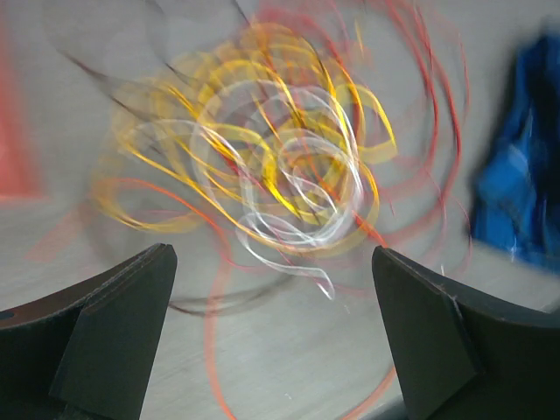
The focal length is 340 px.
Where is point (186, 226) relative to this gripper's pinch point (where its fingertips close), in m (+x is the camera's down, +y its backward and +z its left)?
(-0.007, -0.126, 0.072)

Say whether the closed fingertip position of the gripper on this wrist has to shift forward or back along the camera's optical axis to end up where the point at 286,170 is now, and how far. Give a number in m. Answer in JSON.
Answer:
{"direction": "forward", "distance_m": 0.142}

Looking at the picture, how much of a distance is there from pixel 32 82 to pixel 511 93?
443mm

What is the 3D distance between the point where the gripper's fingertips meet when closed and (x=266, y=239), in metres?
0.144

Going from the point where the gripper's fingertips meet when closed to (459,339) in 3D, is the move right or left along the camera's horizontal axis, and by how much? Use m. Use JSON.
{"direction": "right", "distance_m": 0.045}

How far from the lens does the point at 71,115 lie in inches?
9.89

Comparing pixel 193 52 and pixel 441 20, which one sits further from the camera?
pixel 441 20

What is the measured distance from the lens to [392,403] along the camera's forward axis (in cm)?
33.0

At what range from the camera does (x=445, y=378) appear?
0.086m

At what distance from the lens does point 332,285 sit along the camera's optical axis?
31.1cm

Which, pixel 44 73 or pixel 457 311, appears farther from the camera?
pixel 44 73

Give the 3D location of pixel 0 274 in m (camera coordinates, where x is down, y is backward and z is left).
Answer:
(0.044, -0.241, 0.199)

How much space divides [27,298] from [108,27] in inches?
8.24

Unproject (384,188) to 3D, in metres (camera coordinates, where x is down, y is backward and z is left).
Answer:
(-0.022, -0.324, -0.098)

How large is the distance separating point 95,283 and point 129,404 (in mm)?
40

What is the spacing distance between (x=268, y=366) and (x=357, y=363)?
0.086 metres

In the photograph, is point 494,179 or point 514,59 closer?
point 494,179

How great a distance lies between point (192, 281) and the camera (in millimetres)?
277

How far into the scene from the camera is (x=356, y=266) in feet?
1.040

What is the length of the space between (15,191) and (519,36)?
0.493m

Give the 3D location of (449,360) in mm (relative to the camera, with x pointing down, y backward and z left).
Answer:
(37, -84, -42)

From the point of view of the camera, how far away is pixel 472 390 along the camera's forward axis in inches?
2.95

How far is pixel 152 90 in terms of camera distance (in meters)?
0.264

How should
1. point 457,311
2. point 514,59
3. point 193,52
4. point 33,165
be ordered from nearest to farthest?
point 457,311, point 33,165, point 193,52, point 514,59

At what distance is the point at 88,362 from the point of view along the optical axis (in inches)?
3.22

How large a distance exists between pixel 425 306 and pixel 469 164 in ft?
1.000

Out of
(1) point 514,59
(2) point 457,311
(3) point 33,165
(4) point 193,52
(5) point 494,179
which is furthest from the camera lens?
(1) point 514,59
